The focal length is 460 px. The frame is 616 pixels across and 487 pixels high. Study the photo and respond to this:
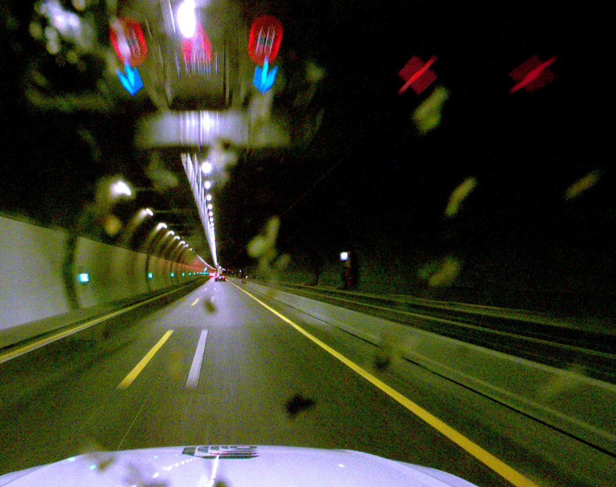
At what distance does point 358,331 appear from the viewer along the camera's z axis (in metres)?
11.0

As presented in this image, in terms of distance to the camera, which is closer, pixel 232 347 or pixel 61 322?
pixel 232 347

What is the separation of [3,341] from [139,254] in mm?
23842

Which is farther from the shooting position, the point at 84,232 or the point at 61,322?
the point at 84,232

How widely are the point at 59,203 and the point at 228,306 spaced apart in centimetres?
850

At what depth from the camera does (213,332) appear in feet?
37.6

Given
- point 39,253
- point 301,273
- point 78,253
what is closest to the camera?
point 39,253

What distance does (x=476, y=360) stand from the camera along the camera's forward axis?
625cm

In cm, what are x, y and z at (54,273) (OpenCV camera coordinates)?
(-925, 103, 1519)

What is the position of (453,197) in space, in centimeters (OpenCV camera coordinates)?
(569, -183, 2072)

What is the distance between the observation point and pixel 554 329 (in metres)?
13.0

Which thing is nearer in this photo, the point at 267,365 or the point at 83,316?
the point at 267,365

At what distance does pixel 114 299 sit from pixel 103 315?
8408mm

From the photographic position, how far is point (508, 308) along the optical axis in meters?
17.7

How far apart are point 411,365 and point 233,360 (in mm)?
2900

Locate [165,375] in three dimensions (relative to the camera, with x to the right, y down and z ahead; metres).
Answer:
(-2.12, 1.94, 6.44)

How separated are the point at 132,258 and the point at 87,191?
14271mm

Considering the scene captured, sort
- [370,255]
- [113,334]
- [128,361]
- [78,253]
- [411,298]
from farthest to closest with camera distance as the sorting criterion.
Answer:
[370,255]
[411,298]
[78,253]
[113,334]
[128,361]

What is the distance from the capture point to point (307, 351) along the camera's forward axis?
28.7 ft

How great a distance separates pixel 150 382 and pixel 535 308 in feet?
48.2

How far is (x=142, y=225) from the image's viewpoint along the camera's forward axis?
28.3m

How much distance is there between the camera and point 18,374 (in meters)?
6.12

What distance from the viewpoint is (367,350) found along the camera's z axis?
9.11 metres
